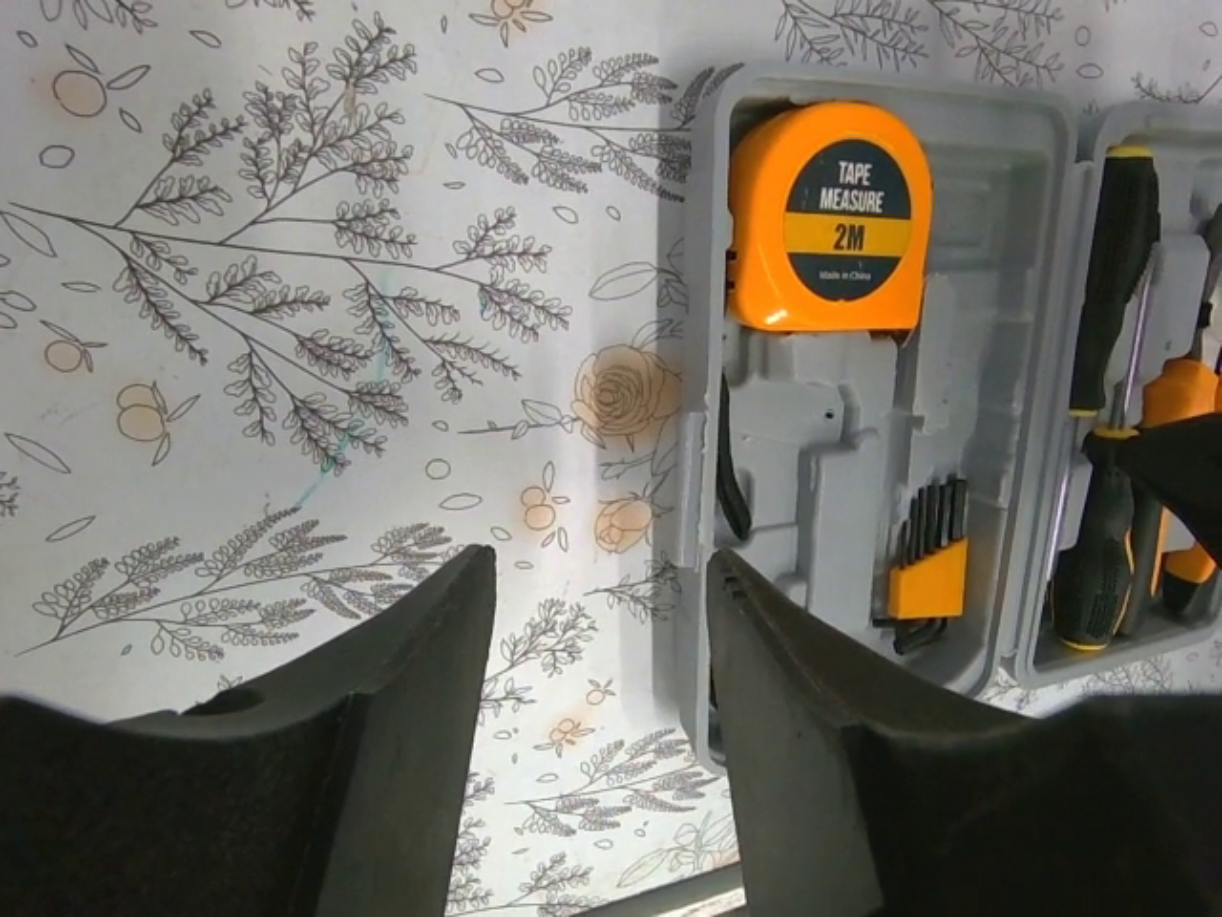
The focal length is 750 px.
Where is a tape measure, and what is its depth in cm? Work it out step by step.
Position in the image: (829, 180)
Endpoints: (829, 102), (829, 329)
Span in pixels = 329 - 102 = 227 px
Physical span ≈ 5.6 cm
Depth = focal length · physical span / span in pixels = 750 · 5.6 / 227 = 18.5 cm
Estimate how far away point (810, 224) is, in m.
0.188
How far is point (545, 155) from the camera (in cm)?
18.7
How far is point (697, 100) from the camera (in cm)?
19.7
